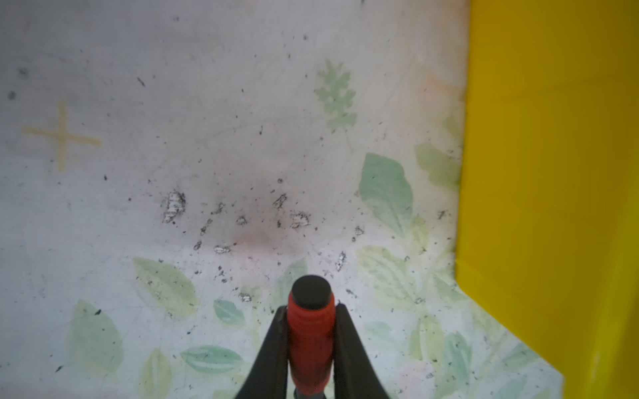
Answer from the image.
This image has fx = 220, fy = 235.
Prompt: Camera-to-surface at (484, 371) range, in millimetres? Digits only.
Response: 172

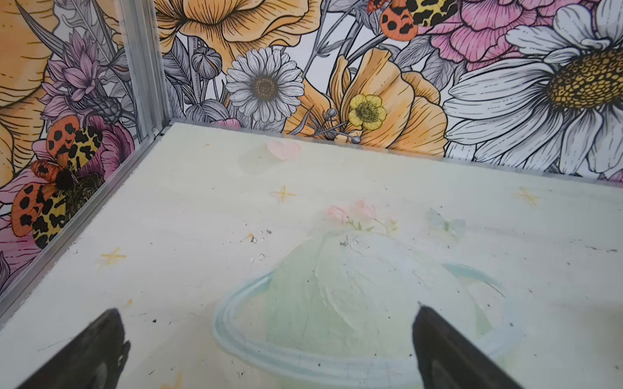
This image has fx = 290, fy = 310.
Prompt: Camera-to-surface at (503, 74) range, in millimetres? Digits only.
Response: 425

